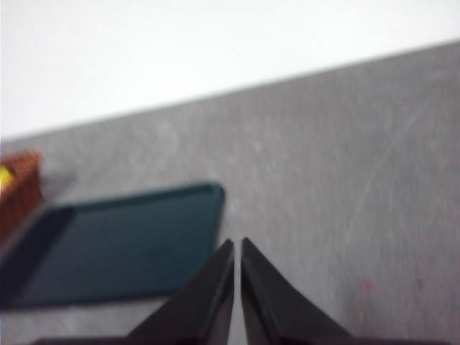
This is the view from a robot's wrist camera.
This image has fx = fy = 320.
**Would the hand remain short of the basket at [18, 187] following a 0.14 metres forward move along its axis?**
yes

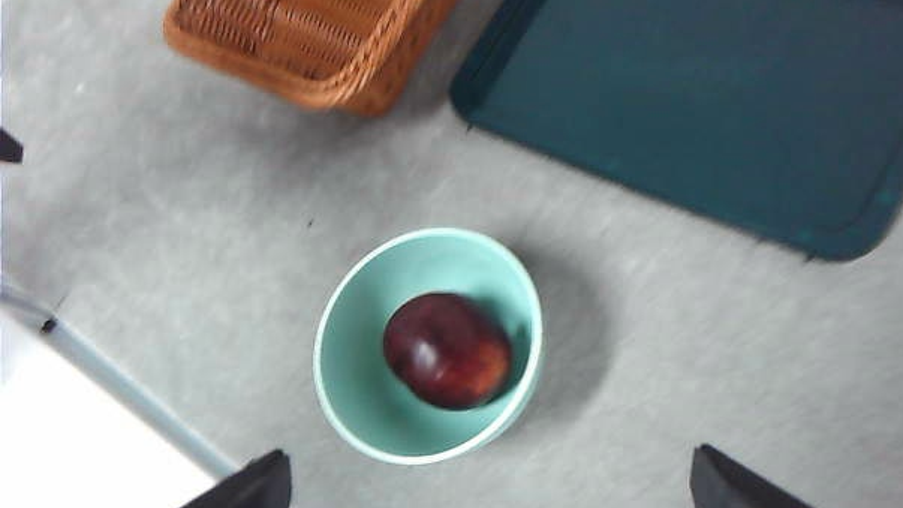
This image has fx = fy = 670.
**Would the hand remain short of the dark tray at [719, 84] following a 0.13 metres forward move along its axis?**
yes

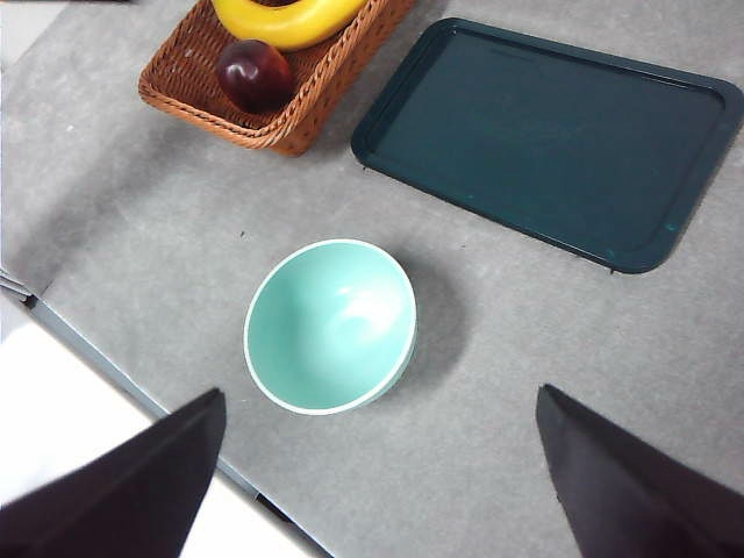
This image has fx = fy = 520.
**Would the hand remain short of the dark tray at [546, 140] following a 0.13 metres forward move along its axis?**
yes

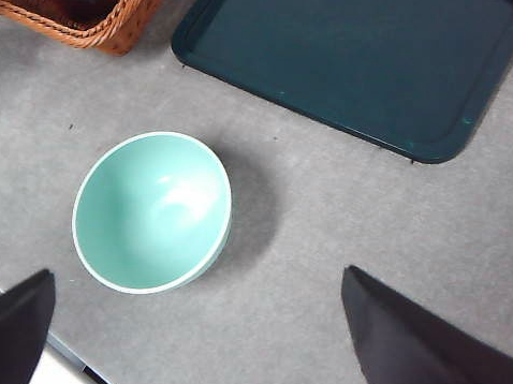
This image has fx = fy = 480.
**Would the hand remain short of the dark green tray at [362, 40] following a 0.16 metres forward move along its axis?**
yes

